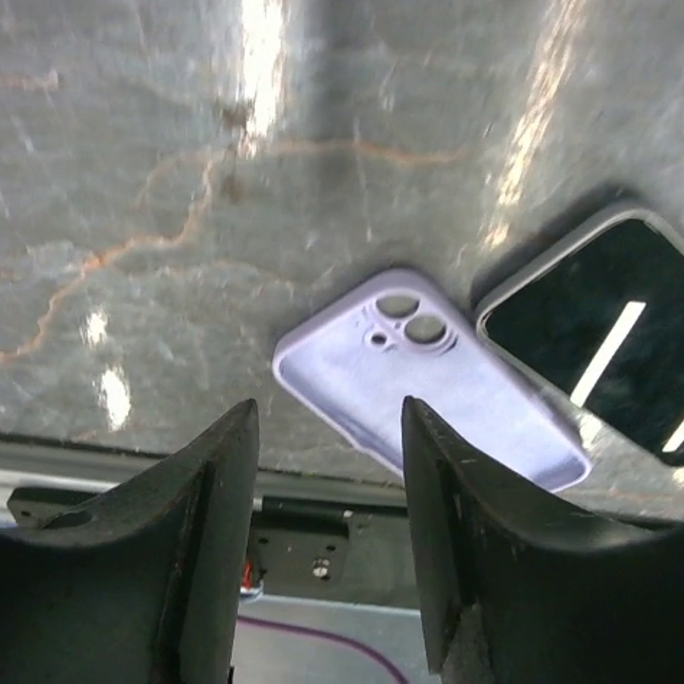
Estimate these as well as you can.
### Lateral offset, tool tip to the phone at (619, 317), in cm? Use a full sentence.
With respect to the gripper tips, the lateral displacement of the phone at (619, 317) is 10.5 centimetres right.

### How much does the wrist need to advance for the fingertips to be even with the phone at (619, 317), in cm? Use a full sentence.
The approach depth from the fingertips to the phone at (619, 317) is about 5.6 centimetres.

